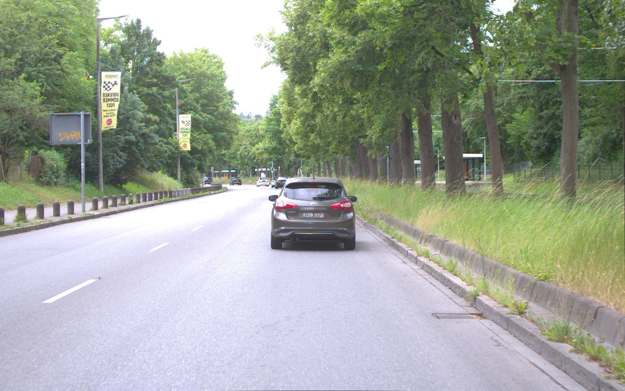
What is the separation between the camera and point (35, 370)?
8.60 metres

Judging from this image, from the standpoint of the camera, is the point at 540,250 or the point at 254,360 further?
the point at 540,250

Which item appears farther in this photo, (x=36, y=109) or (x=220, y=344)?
(x=36, y=109)

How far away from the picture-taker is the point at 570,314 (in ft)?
34.8

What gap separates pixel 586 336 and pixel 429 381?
1814 mm

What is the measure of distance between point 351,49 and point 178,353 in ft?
73.6

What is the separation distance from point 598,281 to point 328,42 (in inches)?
931

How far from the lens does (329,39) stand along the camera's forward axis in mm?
32869

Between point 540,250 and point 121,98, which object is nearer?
point 540,250

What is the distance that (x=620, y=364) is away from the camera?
7.80m

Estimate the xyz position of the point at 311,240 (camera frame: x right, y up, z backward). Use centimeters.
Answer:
(2, -100, -2298)

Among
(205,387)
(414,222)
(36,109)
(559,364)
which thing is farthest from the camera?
(36,109)

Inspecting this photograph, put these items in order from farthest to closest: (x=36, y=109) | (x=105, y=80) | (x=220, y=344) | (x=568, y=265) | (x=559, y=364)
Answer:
(x=105, y=80), (x=36, y=109), (x=568, y=265), (x=220, y=344), (x=559, y=364)

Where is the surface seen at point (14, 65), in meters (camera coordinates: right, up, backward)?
(-13.98, 5.93, -52.69)

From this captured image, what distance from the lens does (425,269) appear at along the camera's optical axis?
18.6 meters

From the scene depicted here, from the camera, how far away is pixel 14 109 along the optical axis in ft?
172

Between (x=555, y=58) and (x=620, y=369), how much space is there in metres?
12.5

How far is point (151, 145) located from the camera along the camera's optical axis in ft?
252

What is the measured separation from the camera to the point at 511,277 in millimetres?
13935

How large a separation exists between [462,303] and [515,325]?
248 cm

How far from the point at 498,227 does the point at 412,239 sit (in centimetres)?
701

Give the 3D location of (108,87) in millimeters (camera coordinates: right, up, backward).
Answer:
(-13256, 6776, -73241)

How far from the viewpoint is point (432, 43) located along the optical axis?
27.5m
